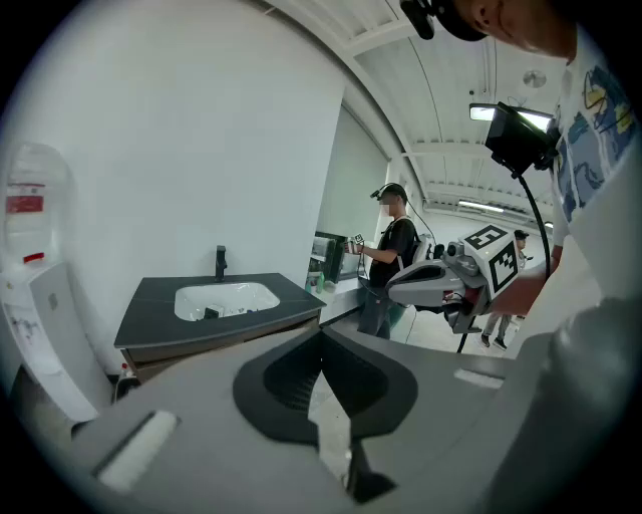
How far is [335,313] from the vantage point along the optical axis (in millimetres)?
1650

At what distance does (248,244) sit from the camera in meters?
0.82

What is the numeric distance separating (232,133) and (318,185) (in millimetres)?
670

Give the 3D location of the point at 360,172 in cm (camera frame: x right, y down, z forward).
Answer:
(48.1, -106.2, 175.7)

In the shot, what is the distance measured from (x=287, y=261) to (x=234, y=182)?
602 mm

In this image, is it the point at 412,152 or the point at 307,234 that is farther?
the point at 412,152

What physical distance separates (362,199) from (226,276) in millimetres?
1813

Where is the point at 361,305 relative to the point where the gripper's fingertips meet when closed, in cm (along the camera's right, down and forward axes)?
(54.4, 66.4, 194.9)

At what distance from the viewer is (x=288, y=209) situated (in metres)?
0.96

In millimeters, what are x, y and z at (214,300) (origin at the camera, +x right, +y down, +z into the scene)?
(-528, 220, 627)

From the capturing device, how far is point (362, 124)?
1521 millimetres

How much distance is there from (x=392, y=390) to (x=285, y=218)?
998mm

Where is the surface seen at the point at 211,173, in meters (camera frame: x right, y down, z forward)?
(-0.535, -0.395, 0.576)

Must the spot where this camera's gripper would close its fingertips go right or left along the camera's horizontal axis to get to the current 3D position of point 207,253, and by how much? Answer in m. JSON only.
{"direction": "left", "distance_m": 0.595}

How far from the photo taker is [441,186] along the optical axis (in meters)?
3.02

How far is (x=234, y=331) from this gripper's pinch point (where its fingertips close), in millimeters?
457

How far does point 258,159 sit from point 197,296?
2.547ft

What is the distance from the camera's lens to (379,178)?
2129 millimetres

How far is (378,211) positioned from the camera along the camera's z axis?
2.32 metres

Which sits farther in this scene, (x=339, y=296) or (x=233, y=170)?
(x=339, y=296)

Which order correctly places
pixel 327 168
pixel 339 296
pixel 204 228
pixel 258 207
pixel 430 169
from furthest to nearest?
pixel 430 169, pixel 339 296, pixel 327 168, pixel 258 207, pixel 204 228

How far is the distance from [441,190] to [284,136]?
4.03 metres

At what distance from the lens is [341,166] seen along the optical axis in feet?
4.89

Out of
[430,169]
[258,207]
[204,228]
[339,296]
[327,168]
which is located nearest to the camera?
[204,228]

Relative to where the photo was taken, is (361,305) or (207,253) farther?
(361,305)

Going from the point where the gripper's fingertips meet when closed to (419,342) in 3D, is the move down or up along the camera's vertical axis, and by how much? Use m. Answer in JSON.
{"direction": "down", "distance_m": 1.015}

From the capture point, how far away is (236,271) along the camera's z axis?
796 mm
